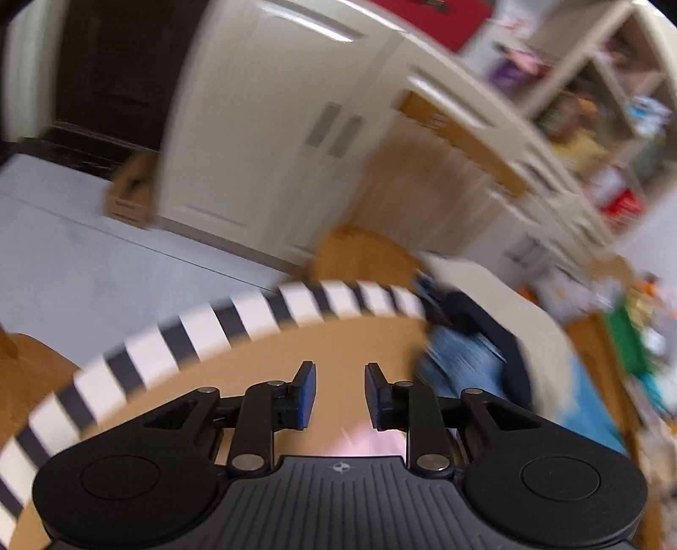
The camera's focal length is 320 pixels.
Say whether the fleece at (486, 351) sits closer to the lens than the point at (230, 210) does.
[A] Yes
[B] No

A

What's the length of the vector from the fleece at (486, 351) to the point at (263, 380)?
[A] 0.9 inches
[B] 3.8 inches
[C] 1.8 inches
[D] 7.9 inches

D

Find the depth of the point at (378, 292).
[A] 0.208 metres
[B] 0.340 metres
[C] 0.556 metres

B

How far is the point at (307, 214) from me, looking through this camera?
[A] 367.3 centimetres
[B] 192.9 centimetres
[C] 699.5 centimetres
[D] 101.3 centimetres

D

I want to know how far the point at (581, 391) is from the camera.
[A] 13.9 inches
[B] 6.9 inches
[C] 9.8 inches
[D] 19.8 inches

A

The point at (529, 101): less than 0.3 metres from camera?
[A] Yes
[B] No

B

